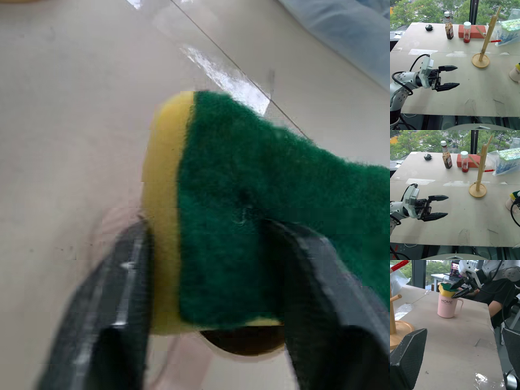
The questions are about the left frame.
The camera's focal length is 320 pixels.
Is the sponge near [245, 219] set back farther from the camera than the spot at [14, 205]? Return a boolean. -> False
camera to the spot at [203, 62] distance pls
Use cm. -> Roughly 28.1 cm from the viewpoint.
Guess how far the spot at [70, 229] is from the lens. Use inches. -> Somewhere near 6.8 in.
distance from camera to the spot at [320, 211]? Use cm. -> Around 10.6 cm.
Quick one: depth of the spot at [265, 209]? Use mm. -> 97 mm.
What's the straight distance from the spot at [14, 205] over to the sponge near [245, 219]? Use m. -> I get 0.128 m.
